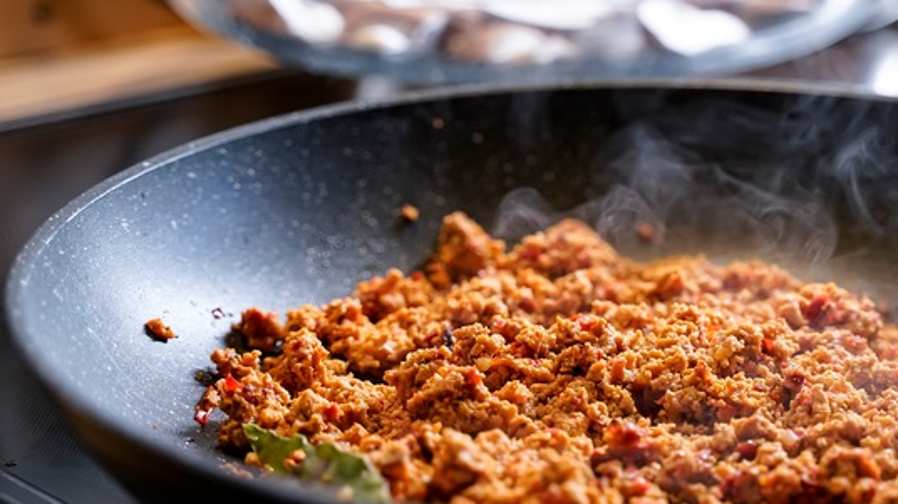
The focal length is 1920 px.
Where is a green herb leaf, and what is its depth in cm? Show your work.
Position in the image: (319, 464)
Edges: (245, 436), (389, 489)
Span in the image = √((389 − 245)² + (489 − 436)²) = 153 px
Physical span ≈ 3.1 cm
Distance = focal length × physical span ÷ span in the image = 1920 × 3.1 ÷ 153 = 38.9 cm
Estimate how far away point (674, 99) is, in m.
0.56
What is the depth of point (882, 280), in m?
0.54
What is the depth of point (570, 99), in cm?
55.6
